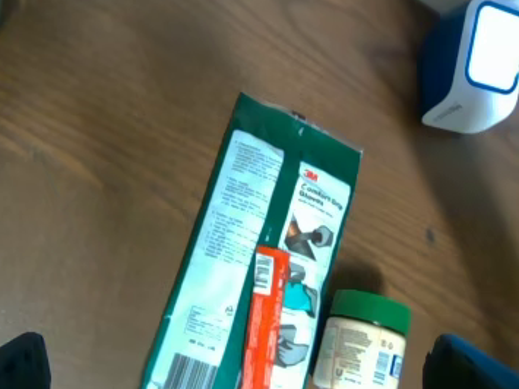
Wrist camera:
Tool tip moves 200 millimetres along its heading. Still short of the green pack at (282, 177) afterwards? -> yes
For alignment with the green pack, would you move the gripper left or right? Use a full sentence. -> Horizontally, the green pack is offset from the gripper to the right.
